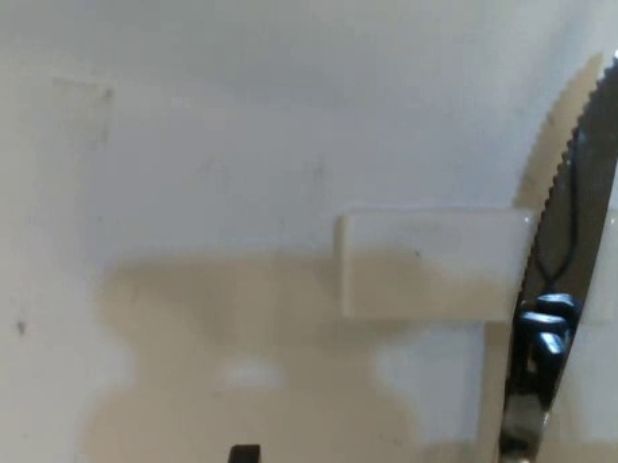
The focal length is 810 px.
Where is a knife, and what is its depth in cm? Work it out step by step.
Position in the image: (557, 273)
Endpoints: (517, 298), (581, 315)
Apparent size = √((581 - 517)² + (315 - 298)²) = 66 px
Real size ≈ 1.8 cm
Distance from the camera = focal length · real size / apparent size = 810 · 1.8 / 66 = 22.1 cm
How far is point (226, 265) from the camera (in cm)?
25.6
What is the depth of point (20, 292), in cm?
26.8
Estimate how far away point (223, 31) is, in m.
0.25
